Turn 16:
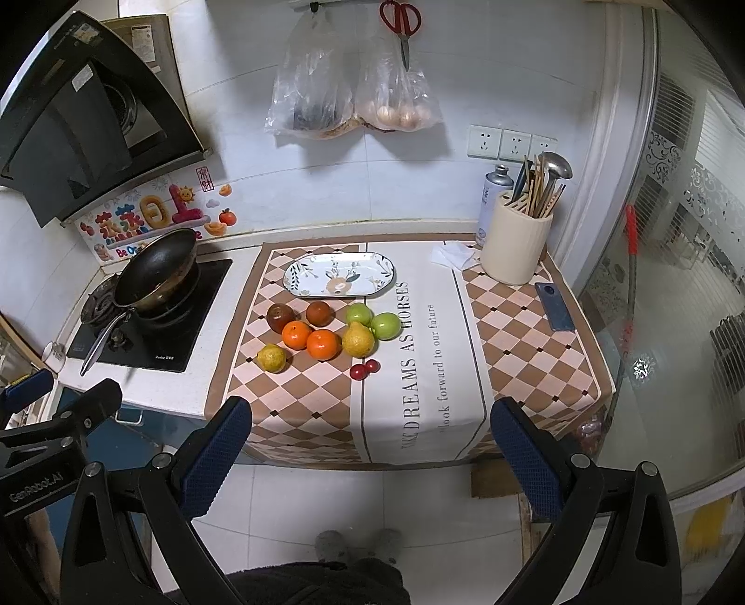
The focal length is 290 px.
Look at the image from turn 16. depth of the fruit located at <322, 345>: 55.1cm
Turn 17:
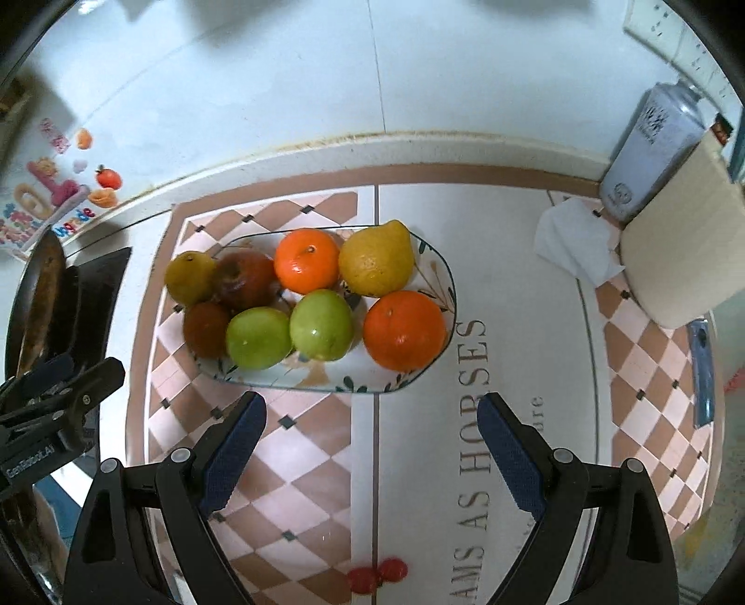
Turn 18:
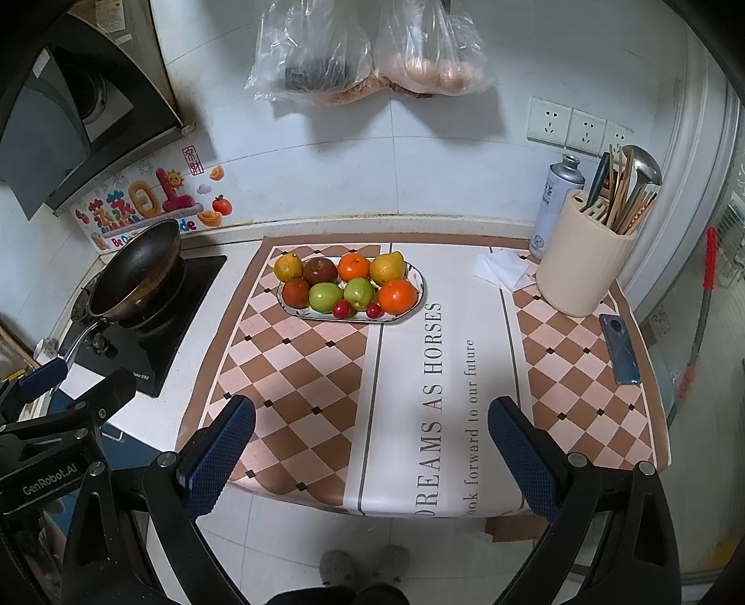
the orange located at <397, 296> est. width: 6.4cm
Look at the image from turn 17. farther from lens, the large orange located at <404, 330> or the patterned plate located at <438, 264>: the patterned plate
